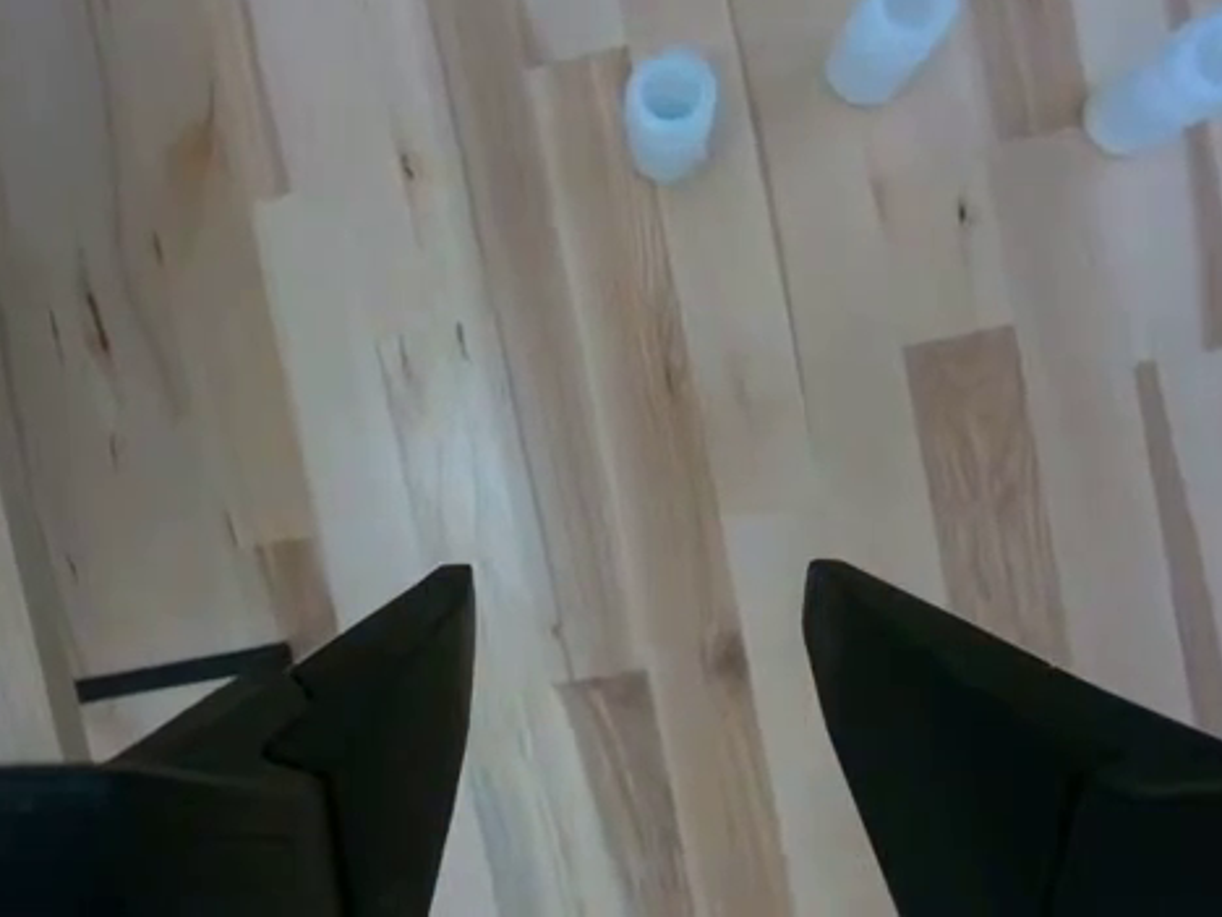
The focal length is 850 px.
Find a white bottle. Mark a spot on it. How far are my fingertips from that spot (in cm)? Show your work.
Where the fingertips would meet: at (640, 603), depth ≈ 11.0 cm
White bottle: at (1212, 66), depth ≈ 28.2 cm
Ahead = object depth - fingertip depth = 28.2 - 11.0 = 17.2 cm
Right of the fingertips ≈ 21.0 cm
Down from the fingertips ≈ -15.0 cm
Straight-line distance = sqrt(ahead^2 + right^2 + down^2) = sqrt(17.2^2 + 21.0^2 + (-15.0)^2) = 31.0 cm
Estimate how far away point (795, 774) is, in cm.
37.0
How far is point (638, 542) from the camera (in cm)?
36.8
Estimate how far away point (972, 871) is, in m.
0.070
